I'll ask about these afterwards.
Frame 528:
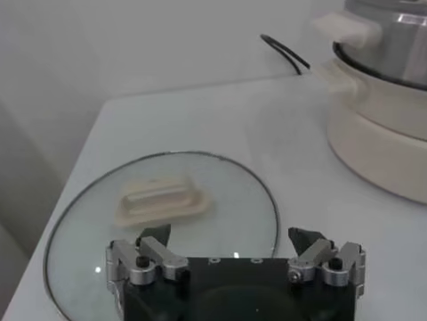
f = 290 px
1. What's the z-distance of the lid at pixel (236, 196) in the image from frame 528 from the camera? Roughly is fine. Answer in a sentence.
Its depth is about 390 millimeters.
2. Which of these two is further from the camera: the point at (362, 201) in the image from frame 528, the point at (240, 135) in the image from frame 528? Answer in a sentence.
The point at (240, 135) in the image from frame 528 is further.
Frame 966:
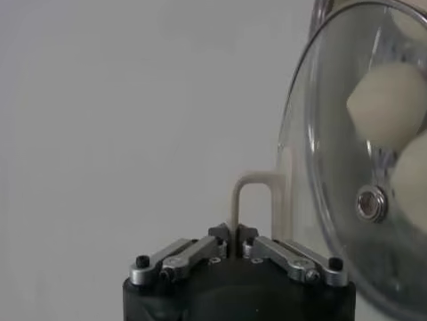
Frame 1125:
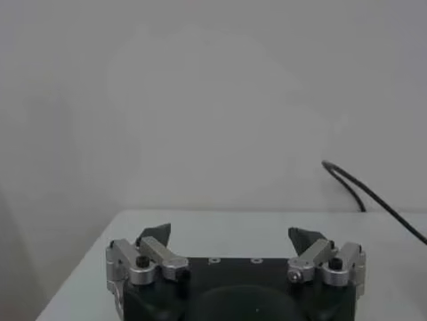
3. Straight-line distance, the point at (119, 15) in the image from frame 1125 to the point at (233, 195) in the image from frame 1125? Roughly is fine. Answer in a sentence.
I get 341 millimeters.
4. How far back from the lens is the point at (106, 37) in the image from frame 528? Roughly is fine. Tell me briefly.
584 millimeters or so.
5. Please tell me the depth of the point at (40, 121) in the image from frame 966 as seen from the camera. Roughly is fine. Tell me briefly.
About 498 millimeters.
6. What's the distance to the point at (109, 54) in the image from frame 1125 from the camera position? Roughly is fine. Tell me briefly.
About 454 millimeters.
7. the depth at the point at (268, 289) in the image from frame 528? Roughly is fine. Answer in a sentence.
The point at (268, 289) in the image from frame 528 sits about 140 millimeters away.
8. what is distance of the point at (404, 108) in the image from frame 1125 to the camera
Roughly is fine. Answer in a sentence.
The depth is 459 millimeters.
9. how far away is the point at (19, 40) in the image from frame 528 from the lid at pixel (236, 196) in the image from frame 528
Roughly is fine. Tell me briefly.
Best guess: 524 millimeters.
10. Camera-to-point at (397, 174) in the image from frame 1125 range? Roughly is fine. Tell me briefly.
Close to 500 millimeters.
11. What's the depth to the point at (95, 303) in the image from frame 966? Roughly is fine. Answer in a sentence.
Its depth is about 500 millimeters.
